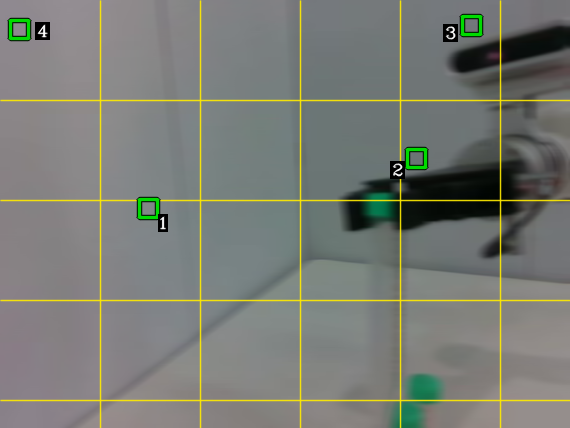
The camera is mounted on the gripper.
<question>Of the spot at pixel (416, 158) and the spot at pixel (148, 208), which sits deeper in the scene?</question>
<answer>The spot at pixel (416, 158).</answer>
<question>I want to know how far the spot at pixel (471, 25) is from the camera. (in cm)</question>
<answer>83.1 centimetres.</answer>
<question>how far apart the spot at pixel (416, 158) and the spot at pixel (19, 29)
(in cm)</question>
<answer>64.5 centimetres.</answer>
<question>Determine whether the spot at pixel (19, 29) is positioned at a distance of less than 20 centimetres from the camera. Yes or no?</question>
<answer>No.</answer>
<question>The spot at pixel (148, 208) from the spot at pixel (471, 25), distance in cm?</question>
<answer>56.6 centimetres.</answer>
